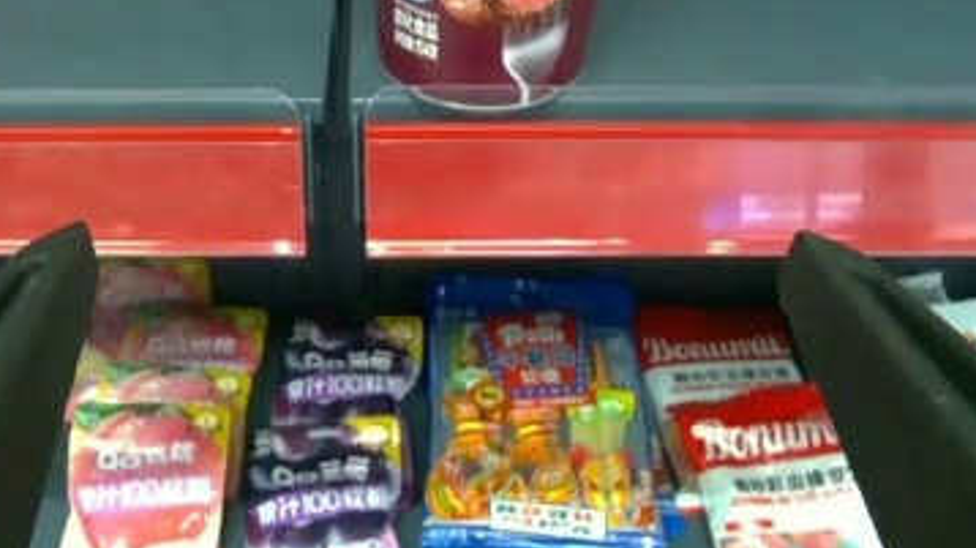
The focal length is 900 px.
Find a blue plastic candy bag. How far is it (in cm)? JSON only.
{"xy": [535, 421], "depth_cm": 61.6}
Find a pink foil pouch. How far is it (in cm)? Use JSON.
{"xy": [129, 530], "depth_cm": 57.2}
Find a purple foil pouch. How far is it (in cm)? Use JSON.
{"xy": [317, 516], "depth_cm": 58.5}
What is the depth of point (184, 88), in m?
0.256
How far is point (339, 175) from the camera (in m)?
0.263
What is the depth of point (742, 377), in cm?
64.4
